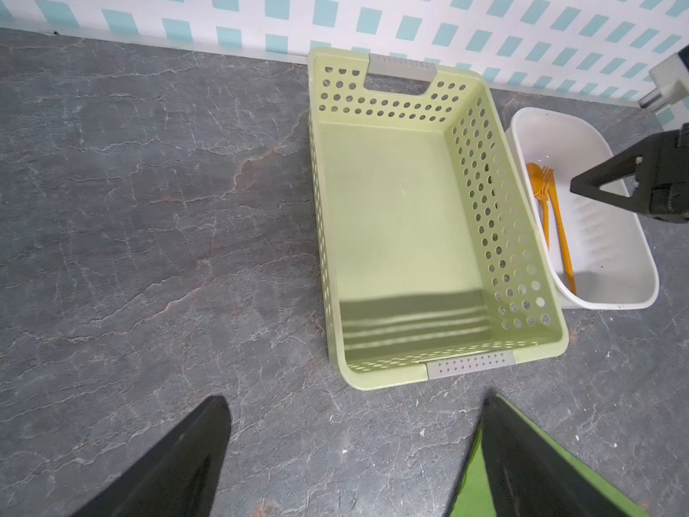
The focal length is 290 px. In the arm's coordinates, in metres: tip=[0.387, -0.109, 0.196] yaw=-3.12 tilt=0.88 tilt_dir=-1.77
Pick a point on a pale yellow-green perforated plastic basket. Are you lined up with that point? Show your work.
Pale yellow-green perforated plastic basket: at (438, 288)
Going straight down, the gripper lands at: (297, 391)
Gap right in the image ≈ 0.150 m
Gap up in the image ≈ 0.097 m
Image right, in the arm's axes = (cos(yaw), sin(yaw)) = (cos(-3.12), sin(-3.12)) = (-1.000, -0.022)
Image up, in the arm's axes = (-sin(yaw), cos(yaw)) = (0.022, -1.000)
Move = gap right * image right + gap up * image up = 0.150 * (-1.000, -0.022) + 0.097 * (0.022, -1.000) = (-0.148, -0.100) m
Target = tip + move = (0.387, -0.109) + (-0.148, -0.100) = (0.239, -0.209) m
Length of the move = sqrt((-0.148)^2 + (-0.100)^2) = 0.179 m
Lined up (within 0.02 m)? 0.179 >= 0.02, so no
